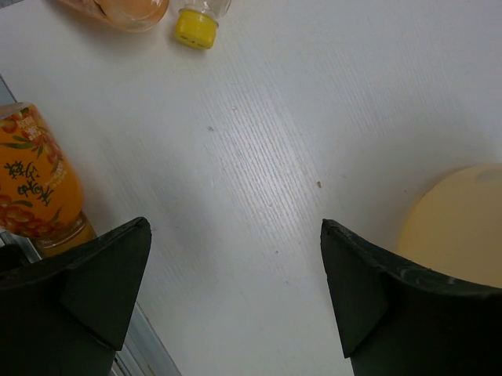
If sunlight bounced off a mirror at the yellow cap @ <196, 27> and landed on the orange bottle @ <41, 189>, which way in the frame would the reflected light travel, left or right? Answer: left
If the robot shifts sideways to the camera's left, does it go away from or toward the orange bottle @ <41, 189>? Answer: toward
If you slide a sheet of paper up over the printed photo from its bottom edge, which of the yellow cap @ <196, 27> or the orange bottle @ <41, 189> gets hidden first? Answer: the orange bottle
